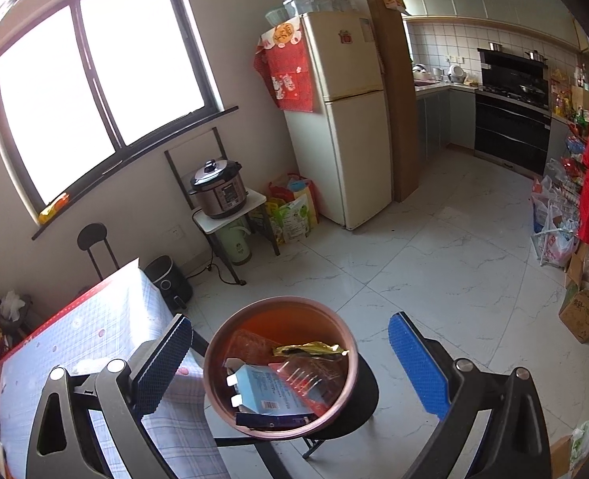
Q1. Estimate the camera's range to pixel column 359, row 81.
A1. 1116 mm.

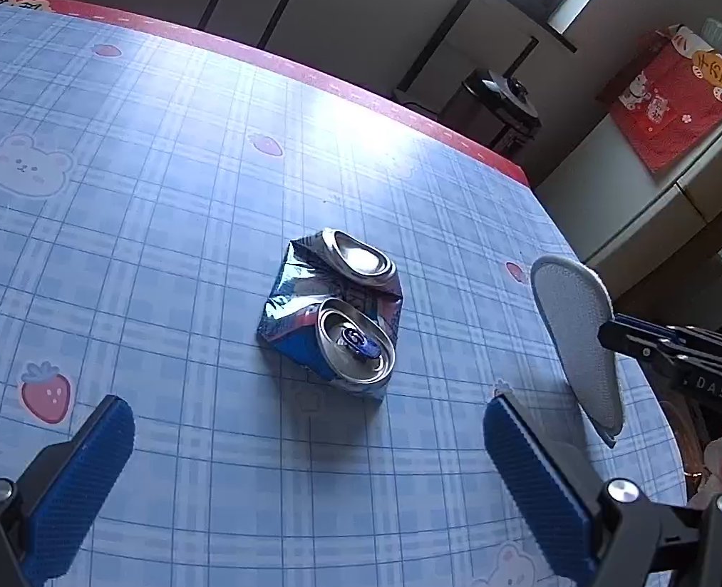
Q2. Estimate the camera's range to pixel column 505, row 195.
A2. 528 mm.

